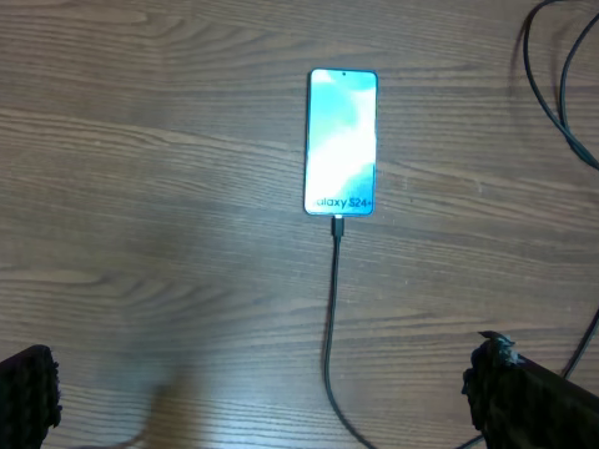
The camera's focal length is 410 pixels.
How much do the fingers need to go left or right to get in line with the phone at (x=343, y=89), in centimetres? Just the number. Use signs: + is left.
-9.9
According to the camera on the gripper, do we move up or down to point at the phone at (x=343, y=89)?
up
How much more must the gripper move forward for its fingers to be level with the phone at (x=343, y=89), in centimetres? Just the number.
38.7
